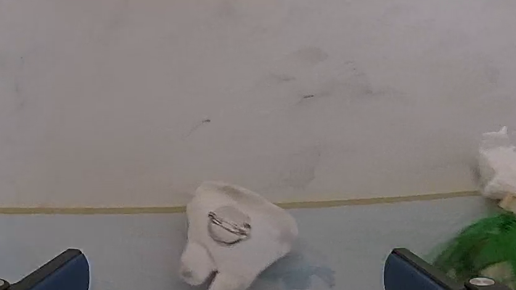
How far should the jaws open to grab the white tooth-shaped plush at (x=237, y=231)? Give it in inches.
The breadth of the white tooth-shaped plush at (x=237, y=231) is about 1.6 inches.

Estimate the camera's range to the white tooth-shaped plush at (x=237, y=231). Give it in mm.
In this image, the depth of the white tooth-shaped plush at (x=237, y=231) is roughly 201 millimetres.

